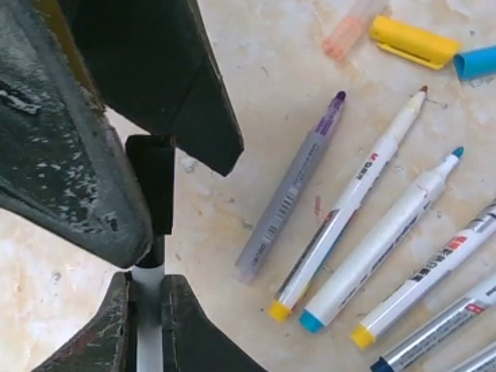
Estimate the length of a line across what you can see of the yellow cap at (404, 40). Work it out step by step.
Actual size ≈ 4.0 cm
Edge pixels: (370, 29), (452, 57)
Apparent size = √((452 - 370)² + (57 - 29)²) = 87 px
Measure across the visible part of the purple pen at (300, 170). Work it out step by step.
Actual size ≈ 10.4 cm
Edge pixels: (240, 280), (343, 92)
Apparent size = √((343 - 240)² + (280 - 92)²) = 214 px
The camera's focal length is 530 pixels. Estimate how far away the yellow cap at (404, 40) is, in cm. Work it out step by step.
Distance from the camera = focal length × actual size / apparent size = 530 × 4.0 / 87 = 24.4 cm
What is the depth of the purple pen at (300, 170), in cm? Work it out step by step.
Distance from the camera = focal length × actual size / apparent size = 530 × 10.4 / 214 = 25.8 cm
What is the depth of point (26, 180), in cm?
10.9
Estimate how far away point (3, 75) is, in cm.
10.0
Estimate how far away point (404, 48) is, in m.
0.256
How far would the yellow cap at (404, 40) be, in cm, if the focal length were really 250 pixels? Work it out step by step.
Distance from the camera = focal length × actual size / apparent size = 250 × 4.0 / 87 = 11.5 cm
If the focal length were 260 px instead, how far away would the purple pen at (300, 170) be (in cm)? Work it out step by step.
Distance from the camera = focal length × actual size / apparent size = 260 × 10.4 / 214 = 12.6 cm
